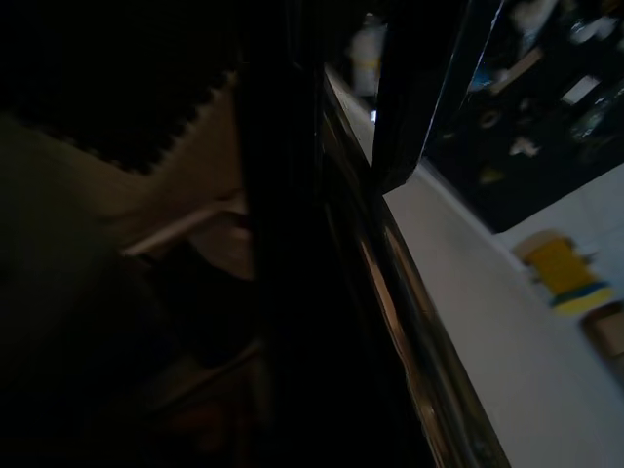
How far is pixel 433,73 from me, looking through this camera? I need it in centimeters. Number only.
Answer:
6.9
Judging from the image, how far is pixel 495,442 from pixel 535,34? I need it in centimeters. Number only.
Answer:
93.7
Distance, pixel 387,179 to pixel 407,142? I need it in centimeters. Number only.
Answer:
1.3
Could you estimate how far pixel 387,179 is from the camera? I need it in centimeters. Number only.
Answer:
9.7
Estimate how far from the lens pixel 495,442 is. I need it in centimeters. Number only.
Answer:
8.8
